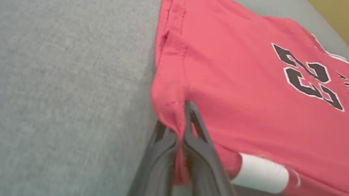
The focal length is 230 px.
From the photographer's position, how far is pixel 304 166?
0.454 feet

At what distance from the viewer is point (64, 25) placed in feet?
0.531

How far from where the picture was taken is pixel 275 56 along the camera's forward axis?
258 mm

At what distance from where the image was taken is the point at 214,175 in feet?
0.222

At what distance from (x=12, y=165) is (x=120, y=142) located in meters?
0.050

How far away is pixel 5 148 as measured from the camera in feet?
0.342

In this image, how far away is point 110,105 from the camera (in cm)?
13.8

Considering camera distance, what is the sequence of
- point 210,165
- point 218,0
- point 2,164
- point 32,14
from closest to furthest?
point 210,165 < point 2,164 < point 32,14 < point 218,0

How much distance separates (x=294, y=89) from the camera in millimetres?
222

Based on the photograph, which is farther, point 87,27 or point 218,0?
point 218,0

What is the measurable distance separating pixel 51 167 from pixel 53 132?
18 millimetres

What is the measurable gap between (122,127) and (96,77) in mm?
37

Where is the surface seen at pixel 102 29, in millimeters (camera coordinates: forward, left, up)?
(175, 56, 53)

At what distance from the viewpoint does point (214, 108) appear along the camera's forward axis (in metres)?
0.149

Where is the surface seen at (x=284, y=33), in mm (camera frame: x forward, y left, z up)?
(331, -163, 95)

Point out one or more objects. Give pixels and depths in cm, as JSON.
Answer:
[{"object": "red cloth", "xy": [253, 90], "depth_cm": 18.4}]

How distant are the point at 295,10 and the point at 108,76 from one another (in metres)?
0.721

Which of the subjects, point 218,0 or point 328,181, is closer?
point 328,181
